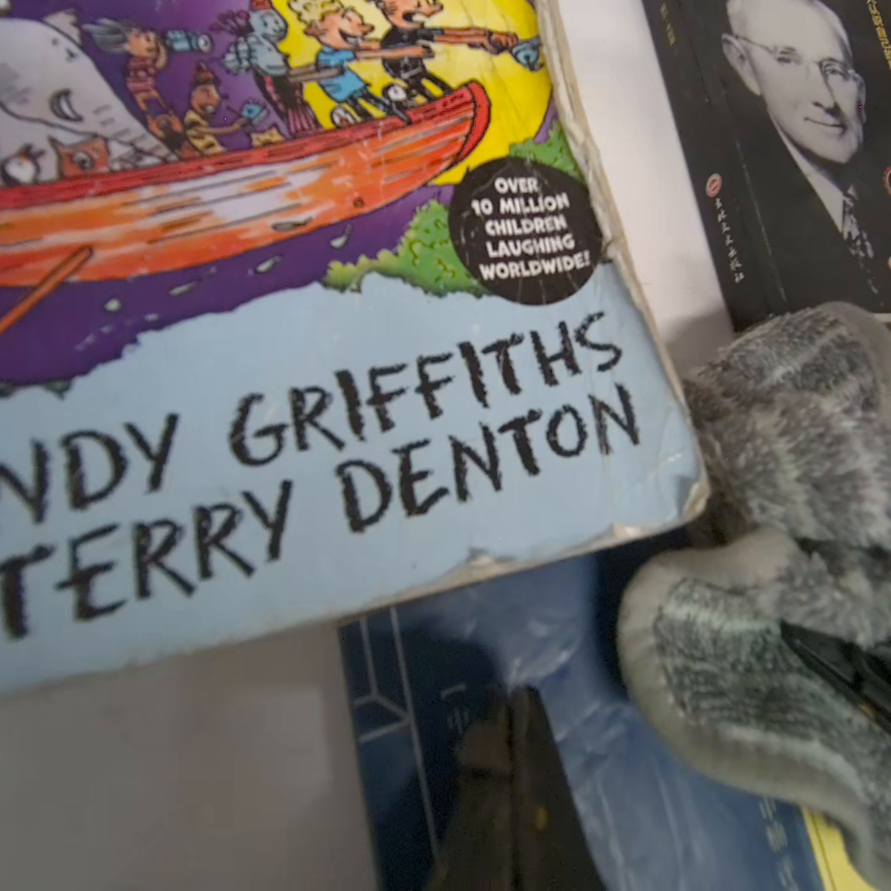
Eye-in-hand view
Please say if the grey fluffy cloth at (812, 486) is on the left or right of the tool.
Right.

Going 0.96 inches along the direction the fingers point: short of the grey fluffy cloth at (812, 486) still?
Nope.

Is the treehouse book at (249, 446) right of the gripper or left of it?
Left.

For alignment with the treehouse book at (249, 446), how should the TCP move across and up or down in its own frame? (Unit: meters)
Left by 0.041 meters, then up by 0.047 meters.

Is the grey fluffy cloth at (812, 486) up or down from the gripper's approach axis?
Up.

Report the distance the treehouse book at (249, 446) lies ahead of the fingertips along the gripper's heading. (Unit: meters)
0.010 meters.

